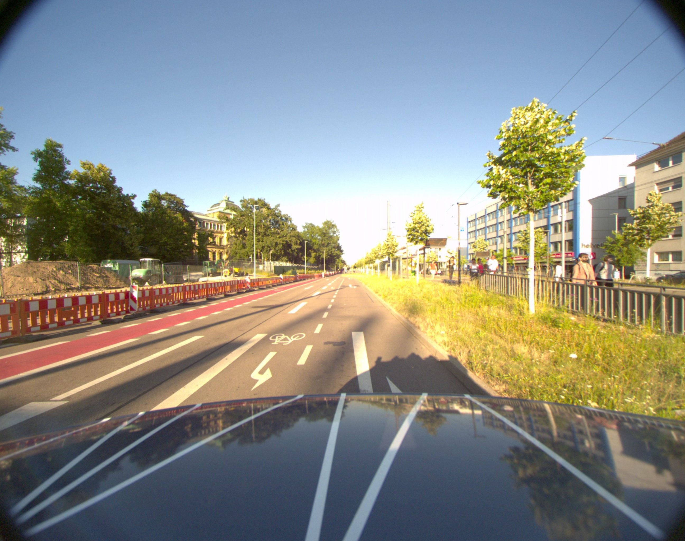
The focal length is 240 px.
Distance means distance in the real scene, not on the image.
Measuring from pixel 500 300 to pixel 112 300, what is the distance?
14075 millimetres

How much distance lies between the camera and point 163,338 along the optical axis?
658 centimetres

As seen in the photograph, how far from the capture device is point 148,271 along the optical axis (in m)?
23.0

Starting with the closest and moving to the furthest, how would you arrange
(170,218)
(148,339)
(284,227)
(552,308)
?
(552,308)
(148,339)
(170,218)
(284,227)

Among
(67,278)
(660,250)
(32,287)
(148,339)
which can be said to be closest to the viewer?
(148,339)

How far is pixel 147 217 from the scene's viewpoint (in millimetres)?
43695

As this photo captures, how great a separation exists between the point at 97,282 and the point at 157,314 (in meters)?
12.6

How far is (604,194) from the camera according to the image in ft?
126

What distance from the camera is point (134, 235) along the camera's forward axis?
38255 mm

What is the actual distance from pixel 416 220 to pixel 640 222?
14983 millimetres

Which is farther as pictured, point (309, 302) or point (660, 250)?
point (660, 250)

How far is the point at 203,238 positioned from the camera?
247 ft

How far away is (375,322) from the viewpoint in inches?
294

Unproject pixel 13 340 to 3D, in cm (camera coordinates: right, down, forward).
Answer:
(-846, 171, 616)

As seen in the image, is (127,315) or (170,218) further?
(170,218)

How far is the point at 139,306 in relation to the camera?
32.3ft

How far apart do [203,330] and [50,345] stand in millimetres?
3507

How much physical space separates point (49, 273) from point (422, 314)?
76.0 feet

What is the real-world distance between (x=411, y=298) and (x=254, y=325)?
7020 millimetres

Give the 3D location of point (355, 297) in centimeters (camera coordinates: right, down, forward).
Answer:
(71, 144, 1452)

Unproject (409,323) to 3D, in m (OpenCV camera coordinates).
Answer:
(1.79, 1.38, 6.59)

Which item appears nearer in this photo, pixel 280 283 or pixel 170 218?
pixel 280 283

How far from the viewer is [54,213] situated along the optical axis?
30193mm
